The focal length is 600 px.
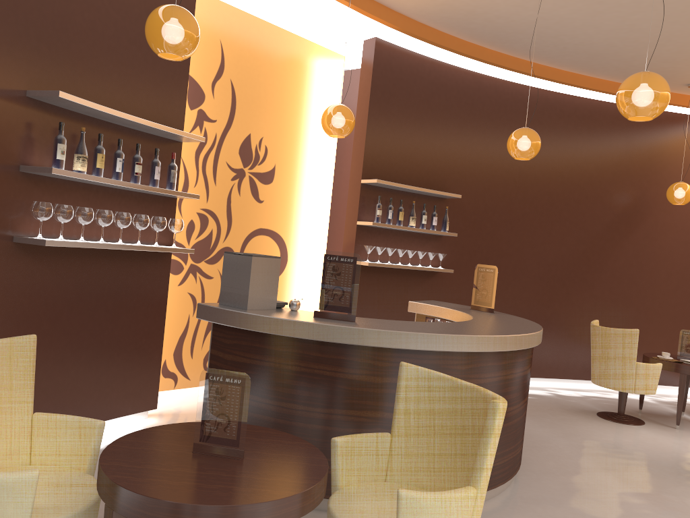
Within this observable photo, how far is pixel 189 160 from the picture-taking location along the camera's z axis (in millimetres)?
5705

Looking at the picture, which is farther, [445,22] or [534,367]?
[534,367]

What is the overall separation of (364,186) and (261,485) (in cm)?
462

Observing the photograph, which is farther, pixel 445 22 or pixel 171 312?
pixel 445 22

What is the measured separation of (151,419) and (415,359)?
8.22 feet

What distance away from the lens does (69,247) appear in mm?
3950

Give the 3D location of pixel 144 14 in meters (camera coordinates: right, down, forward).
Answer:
(-1.45, -1.77, 4.33)

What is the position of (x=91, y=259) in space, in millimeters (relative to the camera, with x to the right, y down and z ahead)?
(-1752, 2, 4127)

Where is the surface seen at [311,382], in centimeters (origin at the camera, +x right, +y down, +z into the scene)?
(-19, 71, 345)

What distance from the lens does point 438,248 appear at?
710 cm

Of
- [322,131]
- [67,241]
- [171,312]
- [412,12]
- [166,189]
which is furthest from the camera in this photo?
[322,131]

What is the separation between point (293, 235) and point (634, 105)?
13.1 feet

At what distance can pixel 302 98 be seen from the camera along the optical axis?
6.68m

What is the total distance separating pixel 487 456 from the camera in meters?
2.29

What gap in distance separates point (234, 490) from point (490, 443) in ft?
3.18

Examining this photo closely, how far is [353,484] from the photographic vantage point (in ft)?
9.01

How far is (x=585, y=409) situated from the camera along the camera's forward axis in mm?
6750

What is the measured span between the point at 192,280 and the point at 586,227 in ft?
16.9

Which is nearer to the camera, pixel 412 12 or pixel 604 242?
pixel 412 12

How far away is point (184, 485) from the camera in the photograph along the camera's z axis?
6.69 ft

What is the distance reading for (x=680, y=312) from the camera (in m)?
8.17

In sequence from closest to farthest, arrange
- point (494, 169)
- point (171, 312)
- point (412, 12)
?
1. point (171, 312)
2. point (412, 12)
3. point (494, 169)

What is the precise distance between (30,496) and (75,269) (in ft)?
7.36
